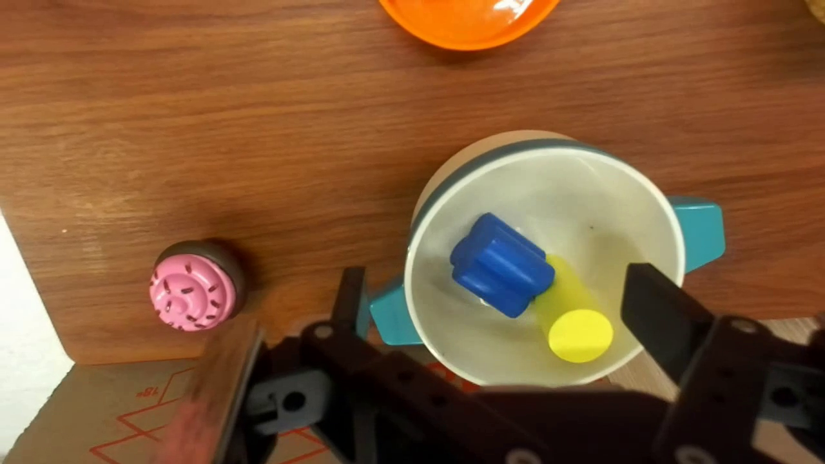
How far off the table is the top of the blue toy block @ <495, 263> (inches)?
1.7 in
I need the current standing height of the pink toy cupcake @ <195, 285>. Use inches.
2.0 in
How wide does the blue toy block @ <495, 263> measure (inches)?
1.9 in
